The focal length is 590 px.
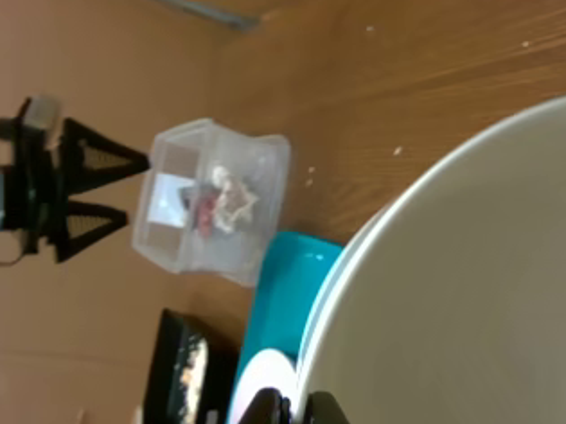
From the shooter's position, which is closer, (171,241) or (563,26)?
(563,26)

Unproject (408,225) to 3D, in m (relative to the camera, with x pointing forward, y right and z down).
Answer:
(0.122, 0.026, 0.003)

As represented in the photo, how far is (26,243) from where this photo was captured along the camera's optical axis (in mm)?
529

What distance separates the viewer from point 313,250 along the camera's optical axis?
0.57 meters

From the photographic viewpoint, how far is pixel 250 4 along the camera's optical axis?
2.801 feet

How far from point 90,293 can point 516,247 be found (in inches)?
41.03

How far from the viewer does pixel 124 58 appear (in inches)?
40.40

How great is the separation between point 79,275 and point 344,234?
69.1 cm

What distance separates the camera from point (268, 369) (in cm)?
59.1

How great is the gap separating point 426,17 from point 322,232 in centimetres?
21.9

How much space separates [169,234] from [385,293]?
78.4cm

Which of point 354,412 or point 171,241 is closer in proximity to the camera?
point 354,412

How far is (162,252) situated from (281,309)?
0.32m

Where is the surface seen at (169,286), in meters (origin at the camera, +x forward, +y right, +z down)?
(1.030, -0.198, 0.131)

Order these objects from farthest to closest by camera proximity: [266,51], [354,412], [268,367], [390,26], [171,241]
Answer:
[171,241] > [266,51] > [268,367] > [390,26] > [354,412]

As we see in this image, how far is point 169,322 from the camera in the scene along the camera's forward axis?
0.92m

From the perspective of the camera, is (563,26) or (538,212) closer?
(538,212)

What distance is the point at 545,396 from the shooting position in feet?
0.46

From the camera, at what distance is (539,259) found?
133 millimetres

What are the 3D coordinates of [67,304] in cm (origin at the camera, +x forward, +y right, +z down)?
(107.4, -39.4, 16.9)

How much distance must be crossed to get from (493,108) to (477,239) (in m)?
0.29

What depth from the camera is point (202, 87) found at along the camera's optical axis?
1067 millimetres

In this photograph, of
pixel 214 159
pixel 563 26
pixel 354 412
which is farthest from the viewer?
pixel 214 159
